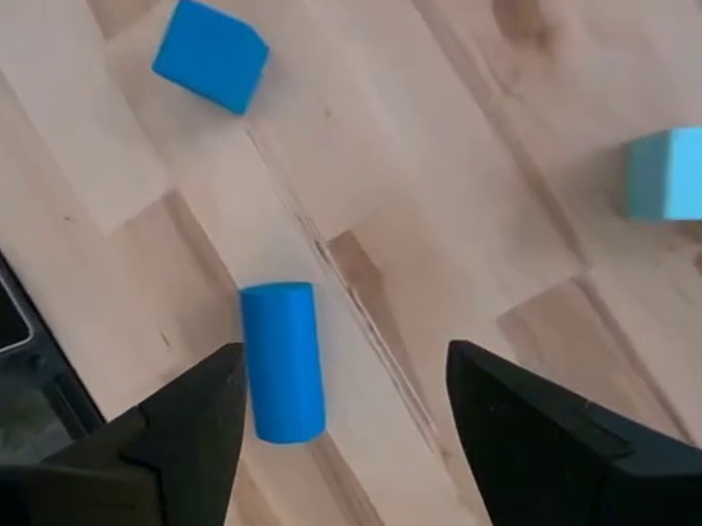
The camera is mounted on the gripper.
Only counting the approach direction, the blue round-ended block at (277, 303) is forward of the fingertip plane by 82 mm.
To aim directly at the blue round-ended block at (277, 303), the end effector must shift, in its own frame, down.
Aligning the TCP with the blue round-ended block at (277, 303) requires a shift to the left.
